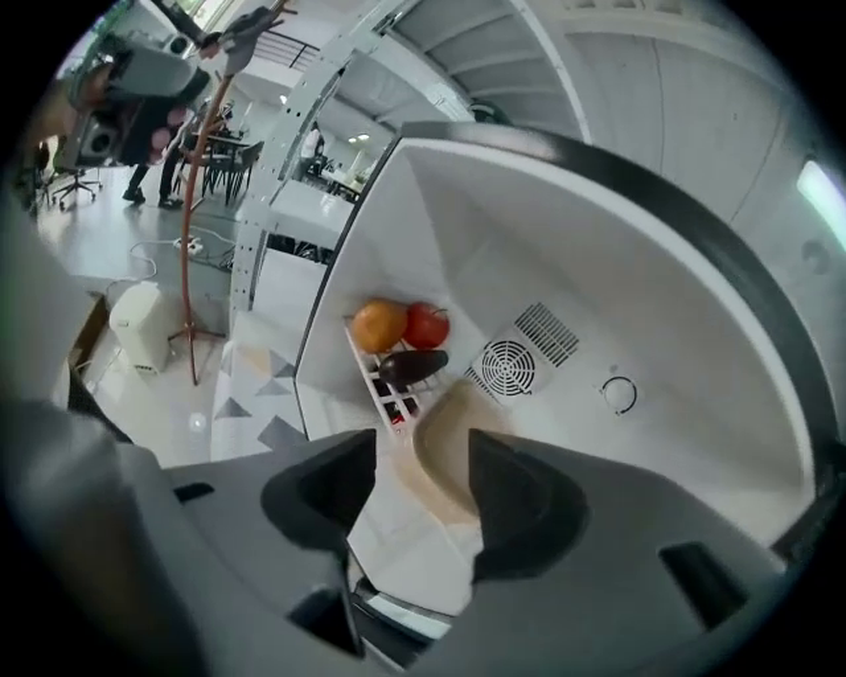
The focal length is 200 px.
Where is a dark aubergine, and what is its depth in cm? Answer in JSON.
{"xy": [413, 366], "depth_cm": 25.2}
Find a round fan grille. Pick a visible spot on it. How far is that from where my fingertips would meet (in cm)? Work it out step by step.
Where the fingertips would meet: pixel (410, 428), depth: about 10.7 cm
Round fan grille: pixel (505, 366), depth: about 27.4 cm
Forward = object depth - fingertip depth = 27.4 - 10.7 = 16.7 cm
Right of the fingertips: about 12.6 cm
Down from the fingertips: about -0.7 cm
Straight-line distance = sqrt(forward^2 + right^2 + down^2) = sqrt(16.7^2 + 12.6^2 + (-0.7)^2) = 20.9 cm
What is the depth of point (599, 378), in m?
0.20
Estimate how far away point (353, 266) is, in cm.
23.9
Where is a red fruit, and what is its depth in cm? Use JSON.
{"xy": [426, 324], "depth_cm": 30.3}
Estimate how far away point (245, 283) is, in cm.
39.5
